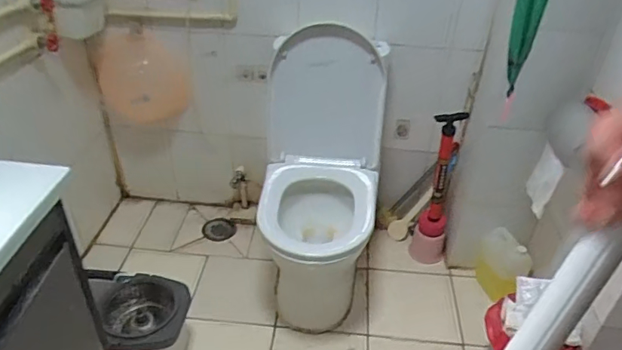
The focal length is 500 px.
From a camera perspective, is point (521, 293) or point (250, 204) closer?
point (521, 293)

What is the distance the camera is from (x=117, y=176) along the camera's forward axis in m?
2.040

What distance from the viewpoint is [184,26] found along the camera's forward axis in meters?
1.723

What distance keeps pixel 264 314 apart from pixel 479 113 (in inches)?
41.92

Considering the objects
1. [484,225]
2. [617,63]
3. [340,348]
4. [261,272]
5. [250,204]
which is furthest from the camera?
[250,204]

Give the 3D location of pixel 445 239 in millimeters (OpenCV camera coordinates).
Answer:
(470, 227, 1766)

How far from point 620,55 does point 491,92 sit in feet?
1.145

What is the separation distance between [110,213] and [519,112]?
1.561 meters

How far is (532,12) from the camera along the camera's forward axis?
110.7 centimetres

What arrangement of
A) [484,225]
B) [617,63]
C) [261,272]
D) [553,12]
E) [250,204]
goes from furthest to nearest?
1. [250,204]
2. [261,272]
3. [484,225]
4. [617,63]
5. [553,12]

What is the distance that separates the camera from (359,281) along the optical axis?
1.766 metres

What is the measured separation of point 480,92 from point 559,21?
0.368m

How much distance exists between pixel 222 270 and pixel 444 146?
2.952 feet

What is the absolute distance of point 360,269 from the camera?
1791 millimetres

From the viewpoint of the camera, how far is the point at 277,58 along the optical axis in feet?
5.110

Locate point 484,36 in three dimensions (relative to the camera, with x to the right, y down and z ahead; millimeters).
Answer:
(576, -459, 1698)

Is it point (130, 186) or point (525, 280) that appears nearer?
point (525, 280)

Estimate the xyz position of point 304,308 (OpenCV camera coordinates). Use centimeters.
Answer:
(-2.0, 44.5, 165.4)

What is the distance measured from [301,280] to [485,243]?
63.4cm

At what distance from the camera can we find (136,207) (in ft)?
6.758

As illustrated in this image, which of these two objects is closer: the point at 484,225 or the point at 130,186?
the point at 484,225

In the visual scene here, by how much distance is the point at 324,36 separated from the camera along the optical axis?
1.517 m

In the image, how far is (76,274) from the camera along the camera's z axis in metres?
0.944
